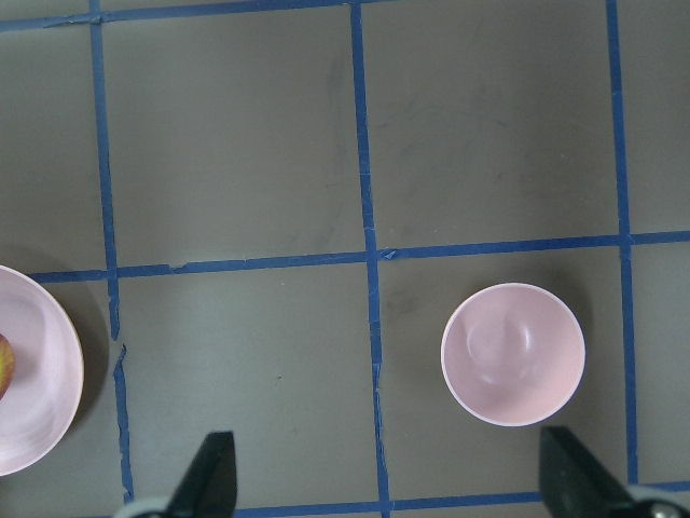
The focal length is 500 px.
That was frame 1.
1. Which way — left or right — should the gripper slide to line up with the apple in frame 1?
Left
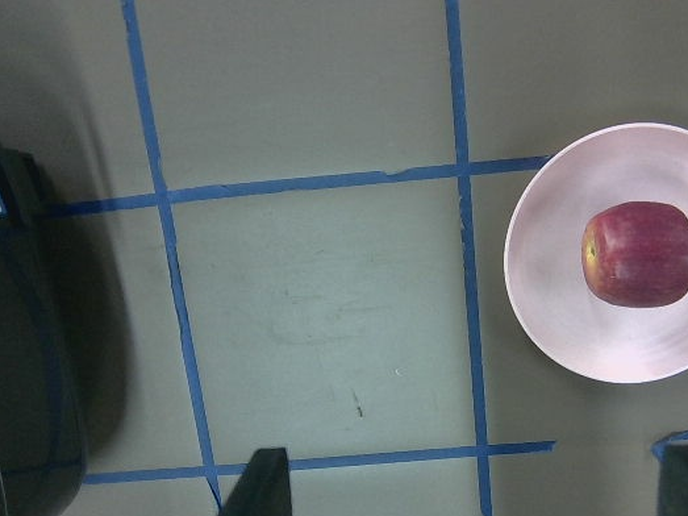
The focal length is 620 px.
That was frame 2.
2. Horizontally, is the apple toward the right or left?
Right
